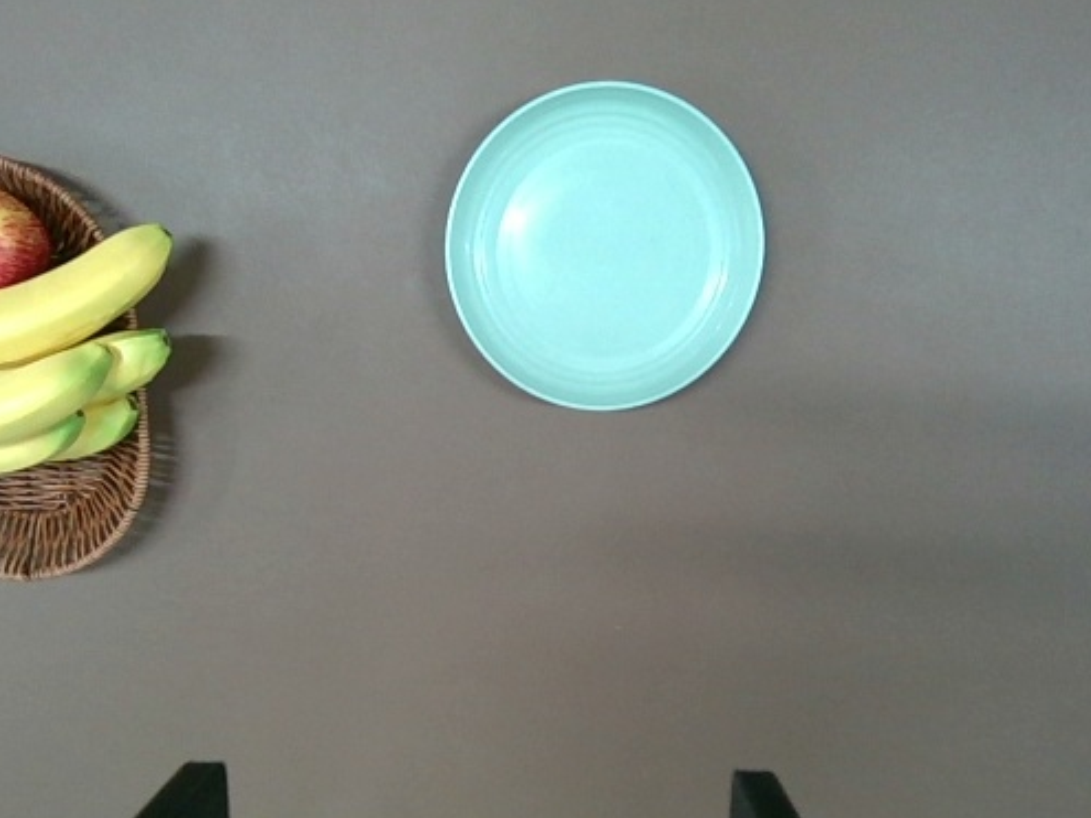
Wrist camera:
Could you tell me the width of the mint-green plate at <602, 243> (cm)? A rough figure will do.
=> 20
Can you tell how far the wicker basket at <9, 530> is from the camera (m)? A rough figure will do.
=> 0.60
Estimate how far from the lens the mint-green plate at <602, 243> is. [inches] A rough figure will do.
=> 22
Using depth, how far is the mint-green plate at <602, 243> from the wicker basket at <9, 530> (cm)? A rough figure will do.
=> 46
